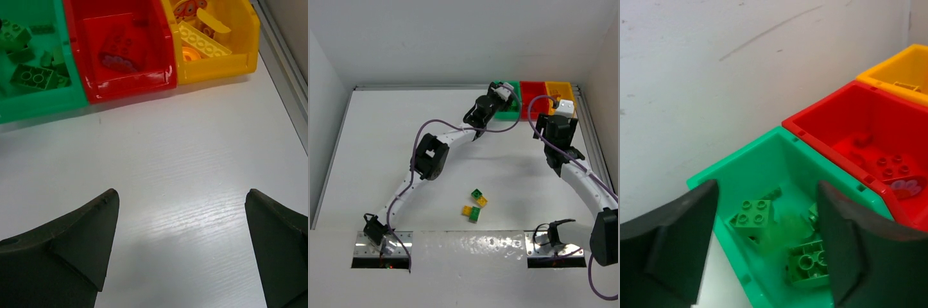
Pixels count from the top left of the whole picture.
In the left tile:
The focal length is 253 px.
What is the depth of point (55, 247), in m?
0.07
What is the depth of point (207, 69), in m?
0.35
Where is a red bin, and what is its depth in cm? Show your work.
Location: (121, 80)
Opposite edges: (73, 53), (171, 36)
Size in pixels = sqrt((171 - 73)**2 + (53 - 36)**2) = 99 px
True size ~ 11.7 cm
Depth = focal length * true size / size in pixels = 253 * 11.7 / 99 = 29.9 cm
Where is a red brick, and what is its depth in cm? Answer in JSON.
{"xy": [121, 48], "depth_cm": 34.2}
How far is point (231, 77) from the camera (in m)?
0.39
